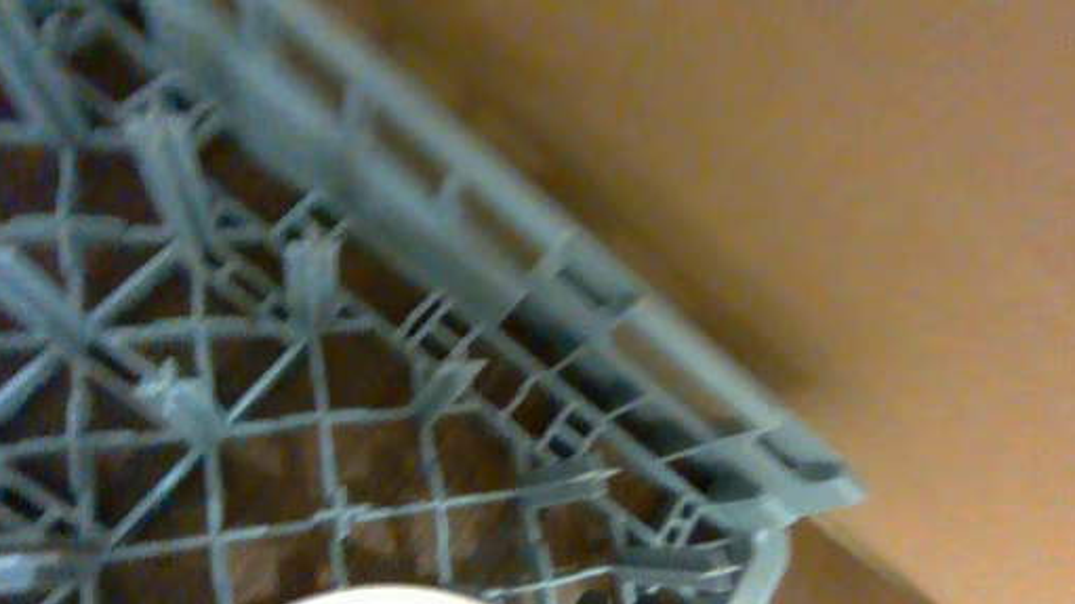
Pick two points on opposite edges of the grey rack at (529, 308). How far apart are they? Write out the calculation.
Physical size ≈ 25.2 cm
Edge pixels: (3, 377), (749, 377)
Size in pixels = 749 - 3 = 746 px
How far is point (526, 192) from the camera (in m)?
0.22
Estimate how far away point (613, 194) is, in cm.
25.5
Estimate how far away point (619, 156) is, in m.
0.24
